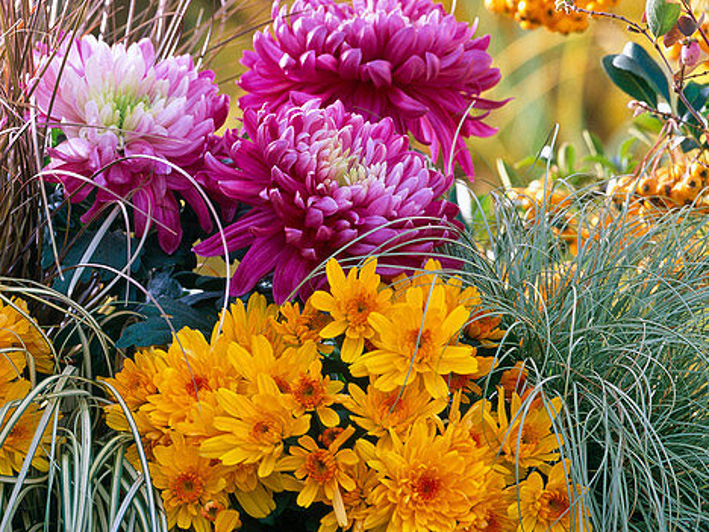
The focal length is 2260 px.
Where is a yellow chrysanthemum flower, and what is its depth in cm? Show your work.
Position in the image: (423, 337)
Endpoints: (376, 390), (465, 287)
Apparent size = sqrt((465 - 376)**2 + (390 - 287)**2) = 136 px
Actual size ~ 6.7 cm
Distance from the camera = focal length * actual size / apparent size = 2260 * 6.7 / 136 = 111.3 cm
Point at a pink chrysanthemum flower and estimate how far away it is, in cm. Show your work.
Position in the image: (377, 65)
Endpoints: (258, 35), (500, 102)
Apparent size = sqrt((500 - 258)**2 + (102 - 35)**2) = 251 px
Actual size ~ 13.9 cm
Distance from the camera = focal length * actual size / apparent size = 2260 * 13.9 / 251 = 125.2 cm
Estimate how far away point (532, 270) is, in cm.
119.5
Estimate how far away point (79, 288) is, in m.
1.24
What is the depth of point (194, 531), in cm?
113.1
